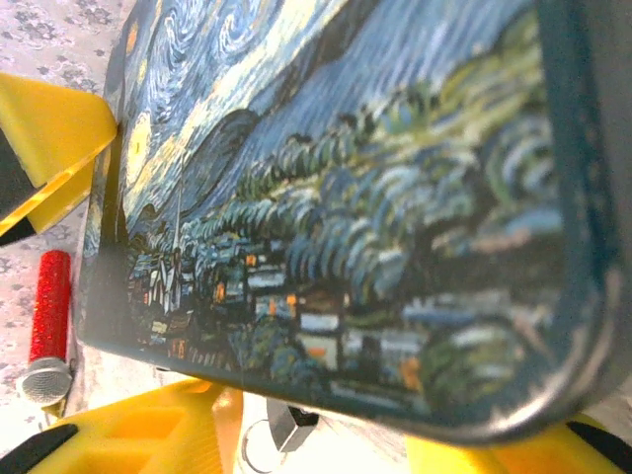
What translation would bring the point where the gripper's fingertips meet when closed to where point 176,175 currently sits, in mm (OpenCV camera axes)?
(-38, -52, 7)

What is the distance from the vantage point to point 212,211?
86 millimetres

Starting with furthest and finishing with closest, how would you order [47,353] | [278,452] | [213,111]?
[47,353], [278,452], [213,111]

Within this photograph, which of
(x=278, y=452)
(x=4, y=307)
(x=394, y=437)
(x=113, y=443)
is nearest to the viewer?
(x=113, y=443)

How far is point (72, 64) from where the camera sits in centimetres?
58.5

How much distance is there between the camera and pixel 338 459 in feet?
0.447

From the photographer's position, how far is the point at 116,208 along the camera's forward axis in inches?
5.06

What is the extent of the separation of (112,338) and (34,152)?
0.060 m

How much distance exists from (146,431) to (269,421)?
0.323 feet

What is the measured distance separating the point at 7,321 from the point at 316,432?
2.000ft

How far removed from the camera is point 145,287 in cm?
10.4

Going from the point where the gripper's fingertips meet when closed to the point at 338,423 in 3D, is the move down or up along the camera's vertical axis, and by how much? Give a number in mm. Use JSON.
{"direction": "down", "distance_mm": 32}

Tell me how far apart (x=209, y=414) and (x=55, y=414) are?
0.527 metres

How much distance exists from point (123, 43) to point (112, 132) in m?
0.038

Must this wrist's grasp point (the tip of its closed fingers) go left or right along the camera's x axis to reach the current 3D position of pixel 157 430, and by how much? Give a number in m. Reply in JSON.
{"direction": "left", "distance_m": 0.032}

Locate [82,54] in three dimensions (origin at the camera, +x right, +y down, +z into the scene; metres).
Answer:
(-0.364, -0.284, 0.592)

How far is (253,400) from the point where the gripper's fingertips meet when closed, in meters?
0.101

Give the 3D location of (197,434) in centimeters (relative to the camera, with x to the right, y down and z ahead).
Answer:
(-2.0, 3.2, 6.2)

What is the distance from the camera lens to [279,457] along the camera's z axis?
16.0 centimetres

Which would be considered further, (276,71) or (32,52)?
(32,52)

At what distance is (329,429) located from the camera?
0.465 feet

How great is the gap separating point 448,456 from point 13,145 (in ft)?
0.440

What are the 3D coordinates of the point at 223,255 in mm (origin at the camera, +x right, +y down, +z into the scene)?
(-19, 4, 80)

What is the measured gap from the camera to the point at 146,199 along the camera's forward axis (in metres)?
0.112

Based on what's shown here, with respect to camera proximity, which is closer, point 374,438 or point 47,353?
point 374,438

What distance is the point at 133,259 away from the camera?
112 millimetres

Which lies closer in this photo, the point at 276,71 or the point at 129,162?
the point at 276,71
